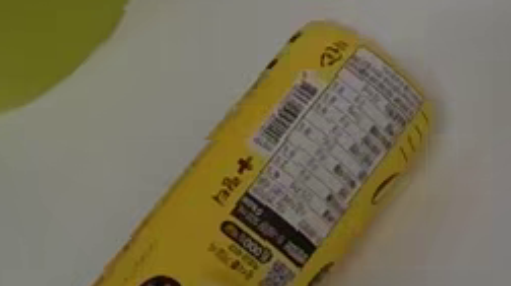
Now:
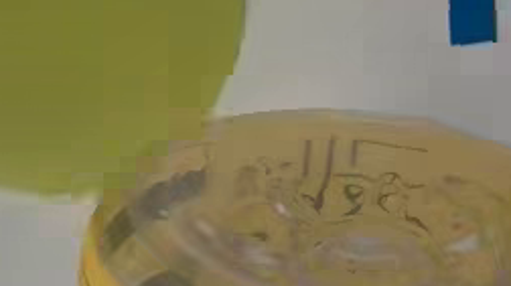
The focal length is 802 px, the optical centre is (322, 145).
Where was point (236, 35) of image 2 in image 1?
out of view
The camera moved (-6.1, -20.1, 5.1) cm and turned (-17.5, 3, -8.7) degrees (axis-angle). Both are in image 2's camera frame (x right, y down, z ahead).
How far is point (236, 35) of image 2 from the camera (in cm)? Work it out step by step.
In image 1: out of view, so can't triangulate
Depth by eye ~ 33.2 cm
